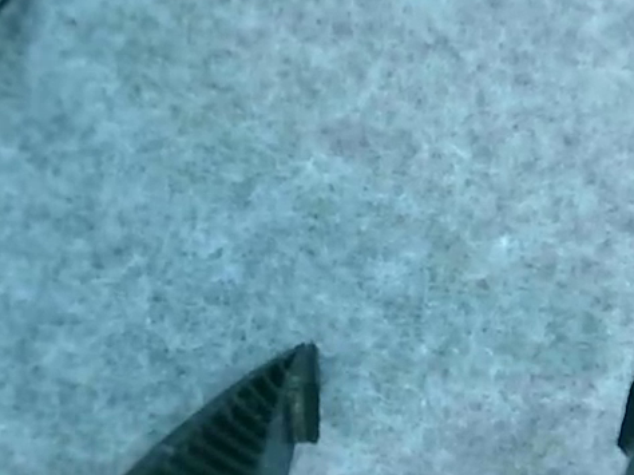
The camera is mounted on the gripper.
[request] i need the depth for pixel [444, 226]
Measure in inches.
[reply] Seen from the camera, pixel [444, 226] lies at a depth of 4.6 in.
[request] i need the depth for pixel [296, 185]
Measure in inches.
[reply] Seen from the camera, pixel [296, 185] lies at a depth of 4.6 in.
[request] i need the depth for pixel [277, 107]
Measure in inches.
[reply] Seen from the camera, pixel [277, 107] lies at a depth of 4.6 in.
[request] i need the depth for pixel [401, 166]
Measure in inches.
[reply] Seen from the camera, pixel [401, 166] lies at a depth of 4.6 in.
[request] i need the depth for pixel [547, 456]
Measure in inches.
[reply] Seen from the camera, pixel [547, 456] lies at a depth of 4.7 in.
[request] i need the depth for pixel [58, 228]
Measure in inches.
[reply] Seen from the camera, pixel [58, 228] lies at a depth of 4.6 in.
